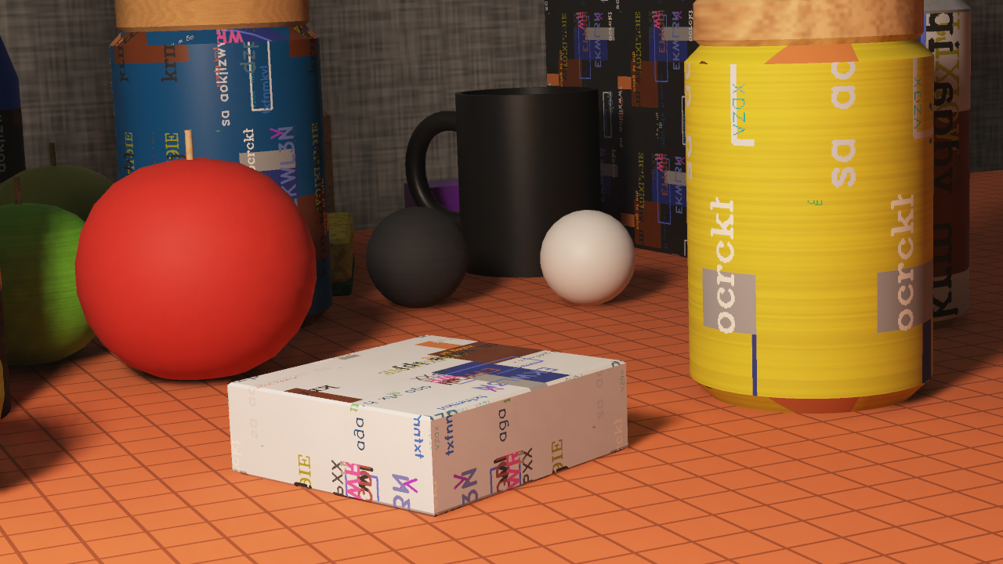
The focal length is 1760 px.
Query: the ball located at 417,257 how wide
Use metres. Round it. Leave out the unit.
Result: 0.04
Query: In terms of depth, which comes first from the camera: the jar located at 809,203 or the ball located at 417,257?
Result: jar
